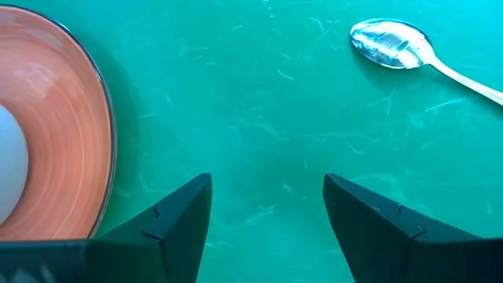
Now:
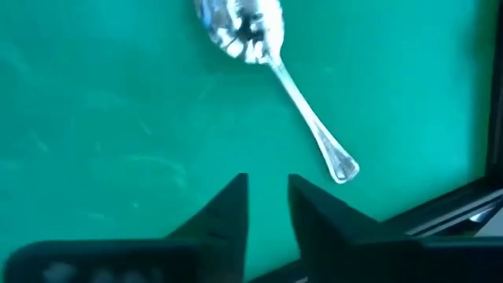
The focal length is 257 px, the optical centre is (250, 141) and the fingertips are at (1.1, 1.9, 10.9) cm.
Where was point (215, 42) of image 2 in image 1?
[378, 63]
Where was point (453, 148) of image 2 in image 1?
out of view
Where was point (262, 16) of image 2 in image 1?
[409, 42]
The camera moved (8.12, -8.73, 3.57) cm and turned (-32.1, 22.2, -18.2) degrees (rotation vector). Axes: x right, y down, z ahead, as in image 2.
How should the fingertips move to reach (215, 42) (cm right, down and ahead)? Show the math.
Same point in image 1: (378, 63)
Lens distortion: small
With the camera's turn undone = (378, 63) rotated by (32.1, -22.2, 18.2) degrees = (337, -74)
Parallax in x = 337 - 215 = 122 px
Pixels from centre = 337 - 250 = 87 px
Depth = (focal length · move right - pixels from centre · move ahead) / parallax = (257 · 8.12 - 87 · 3.57) / 122 = (2086.84 - 310.59) / 122 = 1776.25 / 122 = 14.6 cm
Right of the camera = (x - centre x) · depth / focal length = (215 - 250) · 14.6 / 257 = -2.0 cm
Down from the camera = (y - centre y) · depth / focal length = (42 - 141) · 14.6 / 257 = -5.6 cm
Offset = (right, down, depth) - fingertips = (-2.0, -5.6, 14.6) - (1.1, 1.9, 10.9) = (-3.1, -7.5, 3.7) cm
Would closing now pinch that exact spot? no
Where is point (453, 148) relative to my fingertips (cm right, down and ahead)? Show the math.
Same point in image 1: out of view, so can't triangulate
Depth ≈ 21.6 cm
Right of the camera = (x - centre x) · depth / focal length = (453 - 250) · 21.6 / 257 = 17.1 cm
Down from the camera = (y - centre y) · depth / focal length = (148 - 141) · 21.6 / 257 = 0.6 cm
Offset = (right, down, depth) - fingertips = (17.1, 0.6, 21.6) - (1.1, 1.9, 10.9) = (16.0, -1.3, 10.7) cm
Would closing now pinch that exact spot? no
